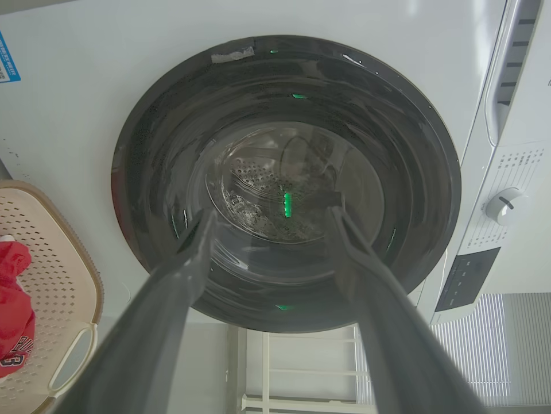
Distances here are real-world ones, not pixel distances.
### How far apart, point to point, are the spot at (252, 69) and the spot at (229, 212)? Roughly is fine.
27 centimeters

### What distance is there between the spot at (400, 135) and the spot at (122, 122)? Roughly is fine.
37 centimeters

### How far do you reckon the spot at (460, 119) is from the spot at (180, 100)? Roughly is fine.
35 centimeters

### Give the depth of the spot at (122, 122) relative to the camera. Roughly is fine.
39 centimeters

### Can you tell me whether the spot at (229, 212) or the spot at (460, 119) is closer to the camera?
the spot at (460, 119)

### The spot at (180, 100) is how far from the camera? Roughly is fine.
33 centimeters

### Depth to the spot at (252, 69), please. Roughly is fine.
31 centimeters

